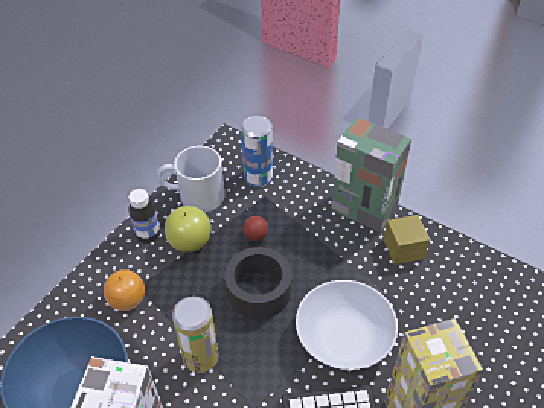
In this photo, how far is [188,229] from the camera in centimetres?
104.7

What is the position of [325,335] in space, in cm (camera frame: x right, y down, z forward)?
(8.1, 20.1, 98.8)

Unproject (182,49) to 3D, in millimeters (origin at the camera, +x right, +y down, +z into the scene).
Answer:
(-379, -650, 2717)

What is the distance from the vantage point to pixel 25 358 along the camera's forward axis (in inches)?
36.59

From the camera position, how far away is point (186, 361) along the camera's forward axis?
3.070ft

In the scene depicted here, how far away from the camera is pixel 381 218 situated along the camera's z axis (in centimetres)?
109.1

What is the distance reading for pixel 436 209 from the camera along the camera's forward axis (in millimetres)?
2139

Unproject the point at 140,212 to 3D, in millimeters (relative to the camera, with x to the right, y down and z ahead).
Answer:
(-214, 14, 1054)

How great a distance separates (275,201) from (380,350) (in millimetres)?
346

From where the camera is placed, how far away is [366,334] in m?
0.989

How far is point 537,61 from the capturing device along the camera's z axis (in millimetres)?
2633

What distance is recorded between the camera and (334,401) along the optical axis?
0.908 metres

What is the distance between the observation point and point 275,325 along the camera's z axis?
100.5 centimetres
